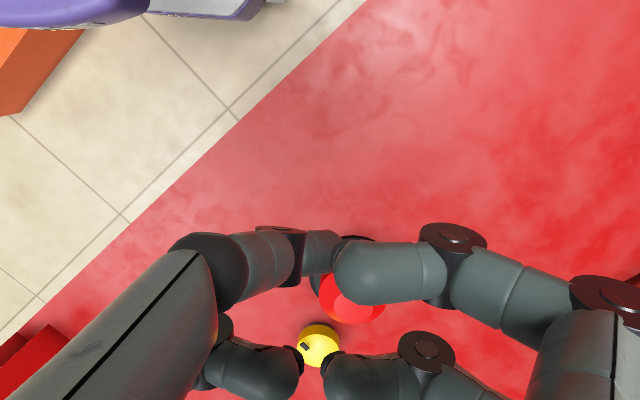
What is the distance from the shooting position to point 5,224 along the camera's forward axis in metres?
1.45

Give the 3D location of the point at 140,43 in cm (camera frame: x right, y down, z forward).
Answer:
(-56.1, -48.9, 116.5)

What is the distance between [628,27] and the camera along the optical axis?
0.35 meters

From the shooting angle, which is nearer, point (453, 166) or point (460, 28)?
point (460, 28)

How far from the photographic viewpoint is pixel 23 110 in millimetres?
1273

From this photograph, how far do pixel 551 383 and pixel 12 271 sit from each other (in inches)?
78.56

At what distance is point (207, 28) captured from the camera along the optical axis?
1135 mm

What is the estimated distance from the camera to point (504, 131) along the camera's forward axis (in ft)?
1.29

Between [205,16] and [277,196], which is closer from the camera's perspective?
[277,196]

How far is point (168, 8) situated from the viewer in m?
0.89

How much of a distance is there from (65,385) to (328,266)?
8.6 centimetres

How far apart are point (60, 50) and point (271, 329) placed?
1.16 m

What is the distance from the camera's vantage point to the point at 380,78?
382mm

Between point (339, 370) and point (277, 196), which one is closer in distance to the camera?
point (339, 370)

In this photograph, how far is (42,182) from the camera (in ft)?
4.50

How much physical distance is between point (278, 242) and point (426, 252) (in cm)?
3.9

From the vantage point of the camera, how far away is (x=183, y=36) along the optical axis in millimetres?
1149

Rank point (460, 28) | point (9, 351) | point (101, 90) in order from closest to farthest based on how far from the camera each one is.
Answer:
point (460, 28) → point (9, 351) → point (101, 90)

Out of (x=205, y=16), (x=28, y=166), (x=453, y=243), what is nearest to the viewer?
(x=453, y=243)

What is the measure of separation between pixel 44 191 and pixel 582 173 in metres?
1.64

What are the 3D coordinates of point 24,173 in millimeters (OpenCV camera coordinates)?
(-1082, -97, 1364)

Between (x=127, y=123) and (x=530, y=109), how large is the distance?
1.25 m

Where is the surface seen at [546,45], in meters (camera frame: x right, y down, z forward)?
(0.219, -0.150, 0.361)
